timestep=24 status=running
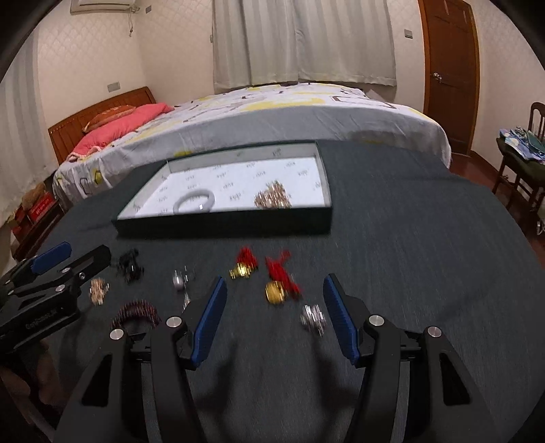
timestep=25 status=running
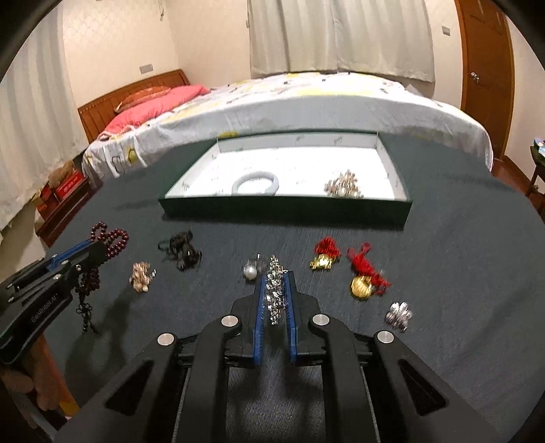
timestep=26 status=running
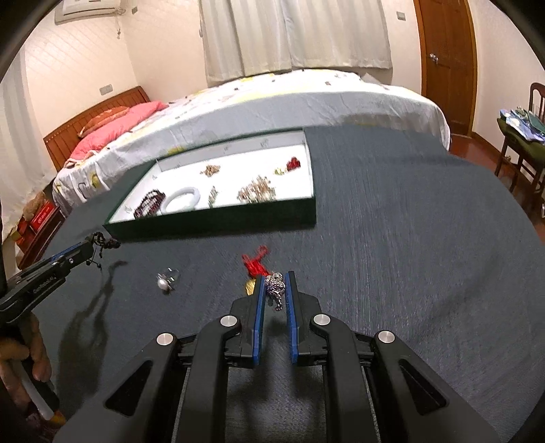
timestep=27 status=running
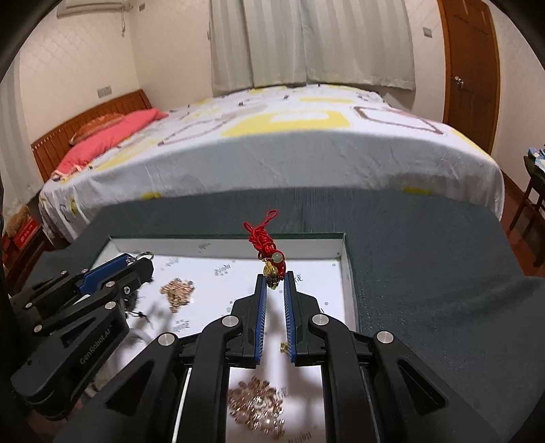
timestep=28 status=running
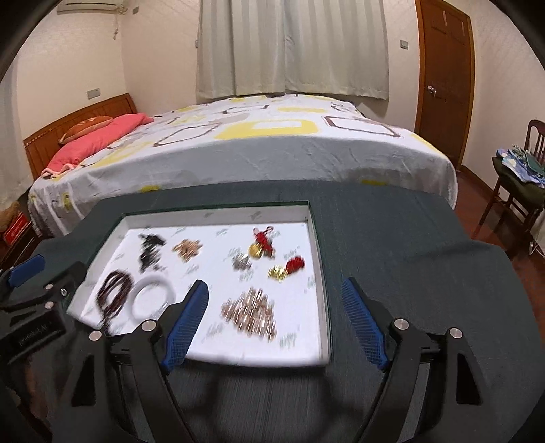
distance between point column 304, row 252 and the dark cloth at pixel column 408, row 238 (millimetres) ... 165
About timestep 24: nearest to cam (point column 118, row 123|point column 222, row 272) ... point column 222, row 272
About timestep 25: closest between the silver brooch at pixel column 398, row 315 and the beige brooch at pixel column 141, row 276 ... silver brooch
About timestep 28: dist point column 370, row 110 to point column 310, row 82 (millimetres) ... 594
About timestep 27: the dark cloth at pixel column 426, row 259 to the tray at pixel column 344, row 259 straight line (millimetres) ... 112
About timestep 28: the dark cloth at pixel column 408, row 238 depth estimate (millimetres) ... 269
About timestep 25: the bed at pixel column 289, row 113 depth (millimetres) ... 516
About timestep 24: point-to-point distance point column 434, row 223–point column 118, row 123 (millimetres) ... 1669
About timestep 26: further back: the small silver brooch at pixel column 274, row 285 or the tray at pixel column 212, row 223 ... tray
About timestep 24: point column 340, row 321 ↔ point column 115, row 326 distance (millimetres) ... 217
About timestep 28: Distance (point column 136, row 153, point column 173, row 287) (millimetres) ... 547
